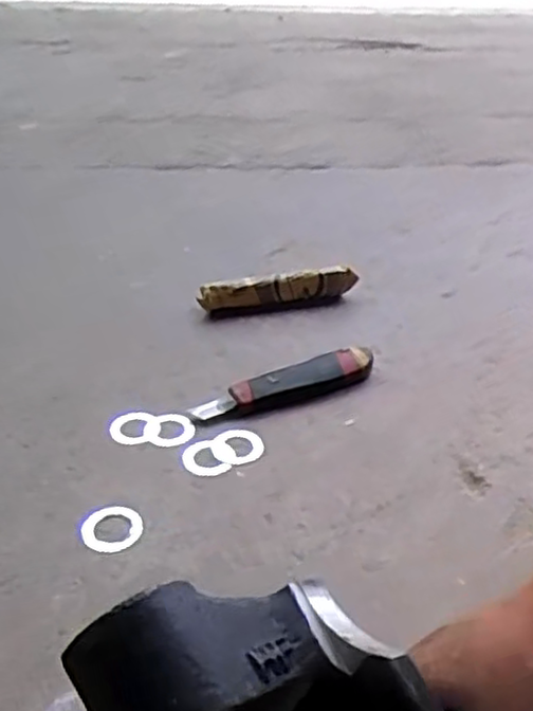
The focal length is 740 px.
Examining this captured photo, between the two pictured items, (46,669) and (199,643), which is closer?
(199,643)

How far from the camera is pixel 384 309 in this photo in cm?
77.3

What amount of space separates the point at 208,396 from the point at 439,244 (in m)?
0.395

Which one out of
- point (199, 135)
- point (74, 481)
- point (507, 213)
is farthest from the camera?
point (199, 135)

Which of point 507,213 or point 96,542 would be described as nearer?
point 96,542

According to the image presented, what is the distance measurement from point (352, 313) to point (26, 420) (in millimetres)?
339

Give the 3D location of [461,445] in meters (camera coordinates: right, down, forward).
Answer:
(0.155, 0.072, 0.585)

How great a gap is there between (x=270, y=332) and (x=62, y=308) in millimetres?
213

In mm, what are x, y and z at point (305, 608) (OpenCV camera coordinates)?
(12, 80, 233)

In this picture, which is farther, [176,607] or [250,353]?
[250,353]

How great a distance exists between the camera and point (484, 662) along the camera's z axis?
261 millimetres

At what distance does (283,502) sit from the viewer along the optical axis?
535 millimetres

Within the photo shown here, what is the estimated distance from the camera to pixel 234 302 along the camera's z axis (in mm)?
747

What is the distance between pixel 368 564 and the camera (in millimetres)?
486

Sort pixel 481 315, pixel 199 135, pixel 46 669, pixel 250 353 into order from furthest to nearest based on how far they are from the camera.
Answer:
pixel 199 135, pixel 481 315, pixel 250 353, pixel 46 669

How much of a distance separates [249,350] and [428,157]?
0.581 meters

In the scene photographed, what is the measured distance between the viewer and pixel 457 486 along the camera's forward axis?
55.0 centimetres

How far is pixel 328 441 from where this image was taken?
0.592 m

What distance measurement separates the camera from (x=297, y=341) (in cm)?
70.4

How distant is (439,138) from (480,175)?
0.477ft

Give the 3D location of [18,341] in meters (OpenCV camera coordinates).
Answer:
(-0.232, -0.013, 0.702)

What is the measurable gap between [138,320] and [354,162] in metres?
0.517

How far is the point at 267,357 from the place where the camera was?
681mm
